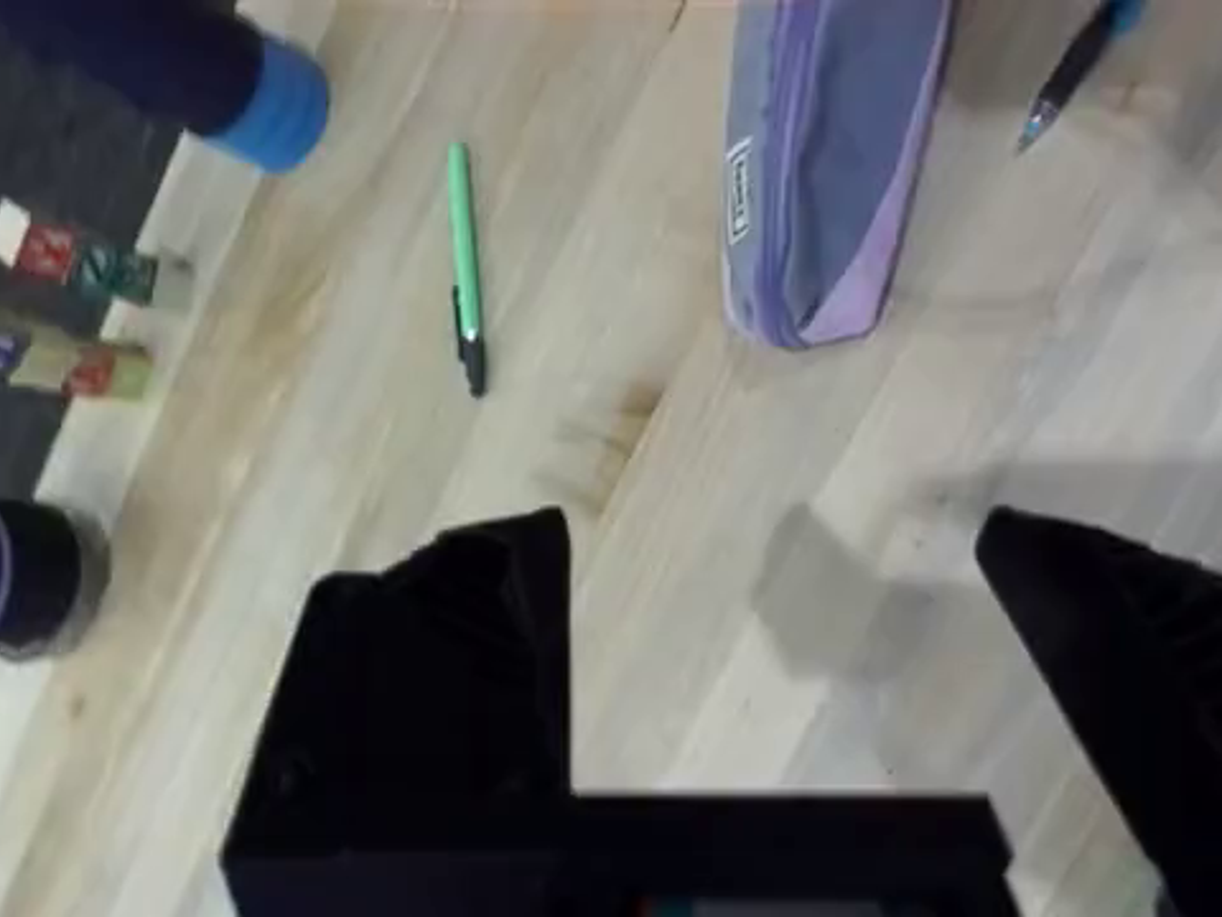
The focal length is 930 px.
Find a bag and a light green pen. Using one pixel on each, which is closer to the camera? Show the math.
Bag: pixel (838, 59), depth ≈ 35.3 cm
Light green pen: pixel (464, 253), depth ≈ 51.5 cm
Compare the depths: 35.3 < 51.5
Answer: bag
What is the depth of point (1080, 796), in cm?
37.2
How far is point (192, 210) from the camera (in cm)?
62.8
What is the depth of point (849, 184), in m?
0.373
